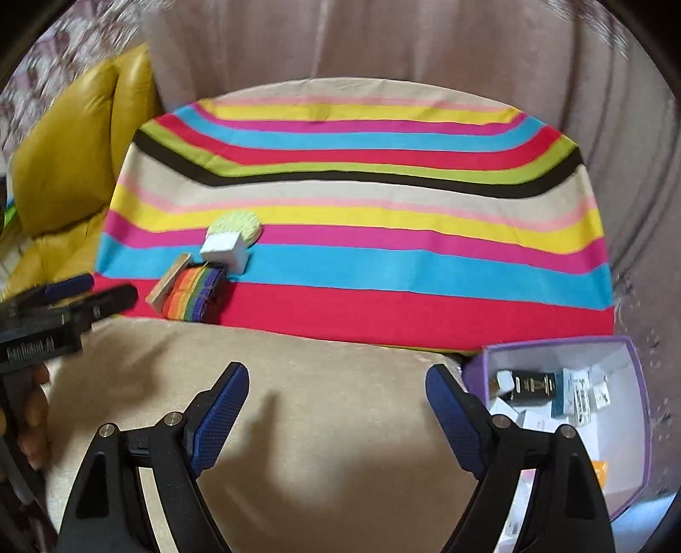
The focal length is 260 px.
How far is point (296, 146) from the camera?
51.7cm

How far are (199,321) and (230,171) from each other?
384mm

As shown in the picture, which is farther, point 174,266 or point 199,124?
point 199,124

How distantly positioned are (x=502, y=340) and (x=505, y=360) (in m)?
0.029

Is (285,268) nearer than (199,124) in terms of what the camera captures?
Yes

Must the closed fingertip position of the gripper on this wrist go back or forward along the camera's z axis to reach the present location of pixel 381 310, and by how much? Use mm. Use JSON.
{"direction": "forward", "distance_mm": 125}

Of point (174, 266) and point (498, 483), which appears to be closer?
point (498, 483)

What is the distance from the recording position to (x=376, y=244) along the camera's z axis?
1.025ft

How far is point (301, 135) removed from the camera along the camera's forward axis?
0.529 meters

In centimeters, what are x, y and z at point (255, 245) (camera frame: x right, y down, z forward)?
(-10.5, -6.2, 32.2)

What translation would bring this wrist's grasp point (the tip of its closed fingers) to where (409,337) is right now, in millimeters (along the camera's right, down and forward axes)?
(67, 5, 106)

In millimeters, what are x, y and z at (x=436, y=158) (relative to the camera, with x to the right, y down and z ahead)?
(207, -282, 465)

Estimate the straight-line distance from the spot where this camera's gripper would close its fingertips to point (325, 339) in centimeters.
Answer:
10.8

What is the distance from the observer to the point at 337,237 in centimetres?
32.3

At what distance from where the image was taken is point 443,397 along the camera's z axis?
9.3 centimetres

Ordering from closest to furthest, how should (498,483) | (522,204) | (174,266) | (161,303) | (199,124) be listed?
(498,483) < (161,303) < (174,266) < (522,204) < (199,124)

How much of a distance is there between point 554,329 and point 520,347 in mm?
70

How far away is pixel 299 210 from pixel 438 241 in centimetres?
19.8

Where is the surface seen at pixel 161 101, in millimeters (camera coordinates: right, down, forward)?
(-398, -438, 373)

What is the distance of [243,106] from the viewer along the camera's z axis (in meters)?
0.516

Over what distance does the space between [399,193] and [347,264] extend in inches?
6.97

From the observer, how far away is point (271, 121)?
0.529 meters

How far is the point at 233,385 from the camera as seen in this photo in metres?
0.094

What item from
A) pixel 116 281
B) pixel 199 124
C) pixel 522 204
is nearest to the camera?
pixel 116 281

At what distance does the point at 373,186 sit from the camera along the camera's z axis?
0.402m

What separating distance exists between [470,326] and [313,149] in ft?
1.562

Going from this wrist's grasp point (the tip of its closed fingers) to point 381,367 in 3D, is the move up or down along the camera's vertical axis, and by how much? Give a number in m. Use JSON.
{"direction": "down", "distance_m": 0.024}
